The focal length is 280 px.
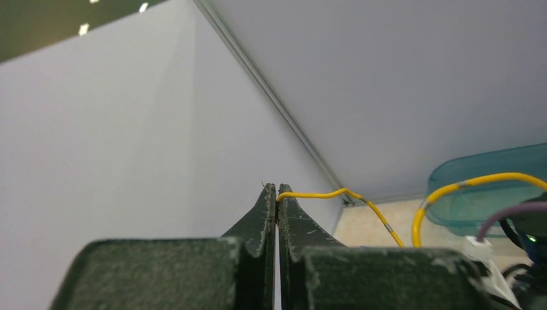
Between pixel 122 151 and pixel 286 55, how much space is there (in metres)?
0.548

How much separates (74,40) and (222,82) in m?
0.385

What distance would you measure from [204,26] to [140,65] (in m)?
0.271

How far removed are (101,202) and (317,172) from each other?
0.737 m

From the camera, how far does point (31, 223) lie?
499 mm

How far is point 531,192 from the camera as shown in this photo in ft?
2.270

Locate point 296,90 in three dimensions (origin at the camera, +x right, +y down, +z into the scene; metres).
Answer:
(0.062, -0.220, 0.947)

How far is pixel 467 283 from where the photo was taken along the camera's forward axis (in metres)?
0.031

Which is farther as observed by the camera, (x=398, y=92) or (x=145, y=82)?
(x=398, y=92)

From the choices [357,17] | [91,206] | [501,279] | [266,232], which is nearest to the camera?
[266,232]

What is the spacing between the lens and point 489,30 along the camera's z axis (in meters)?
0.602

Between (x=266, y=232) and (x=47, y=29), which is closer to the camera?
(x=266, y=232)

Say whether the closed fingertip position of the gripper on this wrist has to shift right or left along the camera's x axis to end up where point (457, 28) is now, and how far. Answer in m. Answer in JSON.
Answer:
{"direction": "right", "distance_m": 0.408}

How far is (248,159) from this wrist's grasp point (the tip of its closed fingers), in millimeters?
736

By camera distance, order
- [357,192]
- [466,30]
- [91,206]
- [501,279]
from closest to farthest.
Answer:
[501,279] < [91,206] < [466,30] < [357,192]

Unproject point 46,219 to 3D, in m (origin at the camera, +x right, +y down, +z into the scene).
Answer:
(-0.433, 0.120, 0.513)

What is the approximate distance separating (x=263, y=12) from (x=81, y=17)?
2.617 meters

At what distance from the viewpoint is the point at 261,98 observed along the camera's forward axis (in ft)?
3.208

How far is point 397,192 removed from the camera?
101.8 cm

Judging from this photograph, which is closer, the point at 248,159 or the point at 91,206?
the point at 91,206

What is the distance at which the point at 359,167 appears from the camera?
40.58 inches

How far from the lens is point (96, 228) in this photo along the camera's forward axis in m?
0.565

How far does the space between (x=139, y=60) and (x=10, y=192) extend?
0.392 m

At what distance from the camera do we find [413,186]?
96.5cm

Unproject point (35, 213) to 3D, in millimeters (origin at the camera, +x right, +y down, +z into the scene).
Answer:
(-445, 107, 504)

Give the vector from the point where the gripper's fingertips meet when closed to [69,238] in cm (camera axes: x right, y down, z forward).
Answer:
(-40.2, 14.2, 38.3)

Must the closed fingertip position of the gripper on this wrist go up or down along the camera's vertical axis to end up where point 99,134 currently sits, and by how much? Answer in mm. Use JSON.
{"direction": "up", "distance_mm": 64}
